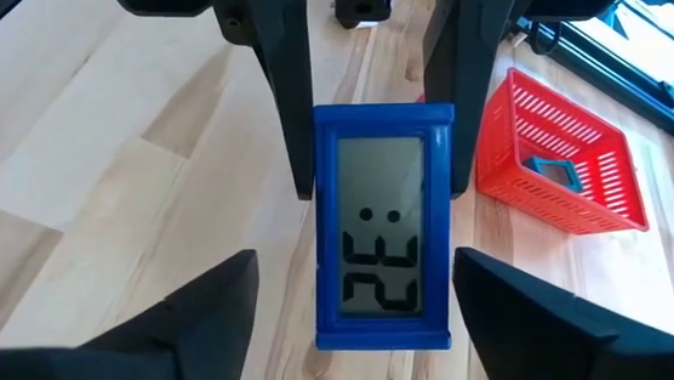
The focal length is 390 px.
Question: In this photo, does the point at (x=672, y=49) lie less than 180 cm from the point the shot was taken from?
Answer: no

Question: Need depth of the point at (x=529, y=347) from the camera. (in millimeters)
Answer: 75 mm

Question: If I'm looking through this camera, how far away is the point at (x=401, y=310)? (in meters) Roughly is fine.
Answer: 0.10 m

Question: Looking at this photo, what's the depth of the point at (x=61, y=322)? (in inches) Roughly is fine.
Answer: 7 in

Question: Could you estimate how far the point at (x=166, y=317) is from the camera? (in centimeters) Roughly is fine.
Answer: 7 cm

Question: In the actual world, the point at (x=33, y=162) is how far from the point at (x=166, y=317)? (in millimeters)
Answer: 202 mm

